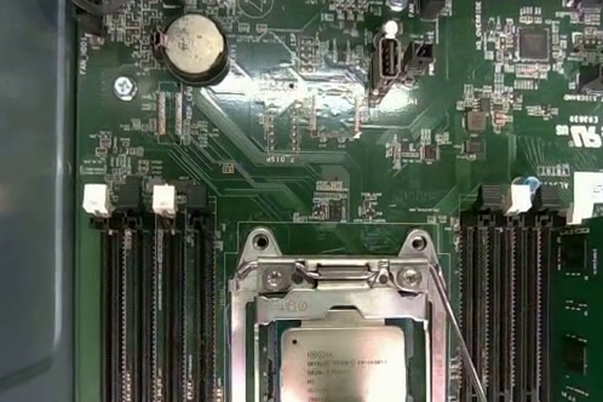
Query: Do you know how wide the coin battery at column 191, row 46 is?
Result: The real-world width of the coin battery at column 191, row 46 is close to 2.4 cm.
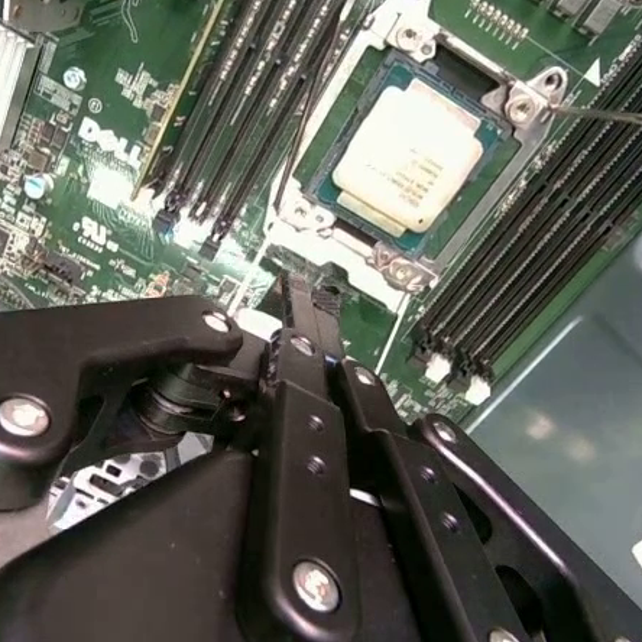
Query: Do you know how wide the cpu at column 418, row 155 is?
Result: The real-world width of the cpu at column 418, row 155 is close to 4.3 cm.
